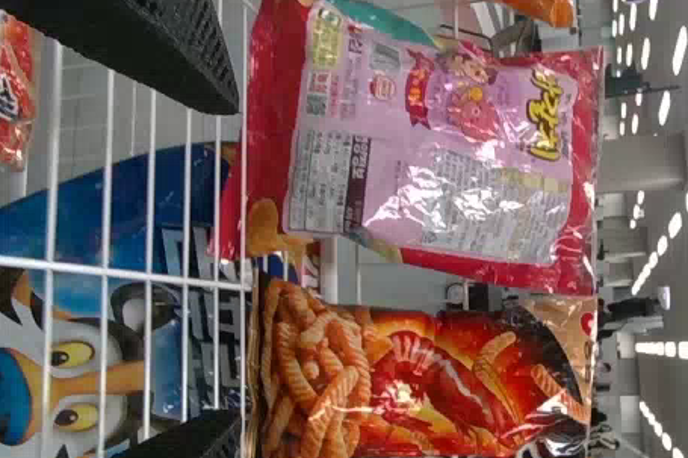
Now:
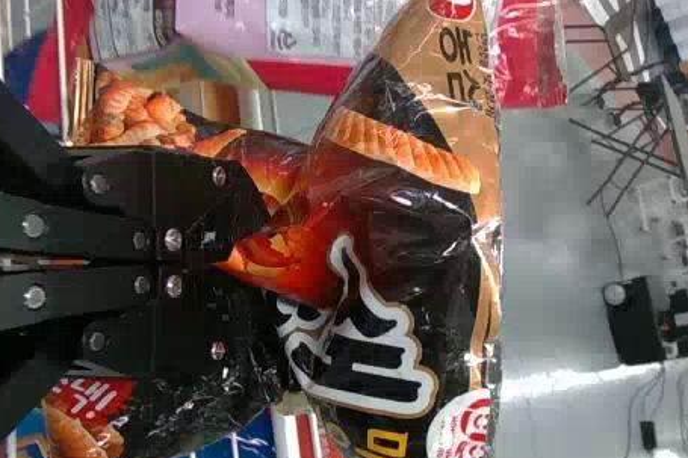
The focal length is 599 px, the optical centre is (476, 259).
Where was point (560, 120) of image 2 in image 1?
hidden
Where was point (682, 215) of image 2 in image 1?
hidden
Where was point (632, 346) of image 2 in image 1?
hidden
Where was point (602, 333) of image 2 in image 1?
hidden
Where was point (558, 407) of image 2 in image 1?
hidden
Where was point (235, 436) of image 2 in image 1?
out of view
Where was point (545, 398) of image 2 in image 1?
hidden
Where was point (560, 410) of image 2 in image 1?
hidden
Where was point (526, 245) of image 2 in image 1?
hidden
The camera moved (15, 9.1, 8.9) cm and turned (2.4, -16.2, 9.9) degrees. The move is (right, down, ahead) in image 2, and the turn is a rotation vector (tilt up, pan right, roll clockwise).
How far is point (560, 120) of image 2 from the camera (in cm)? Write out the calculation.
Match in image 1: hidden, so can't triangulate
Estimated depth ~ 420.5 cm
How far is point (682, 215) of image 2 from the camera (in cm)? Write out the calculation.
Match in image 1: hidden, so can't triangulate
Estimated depth ~ 540.1 cm
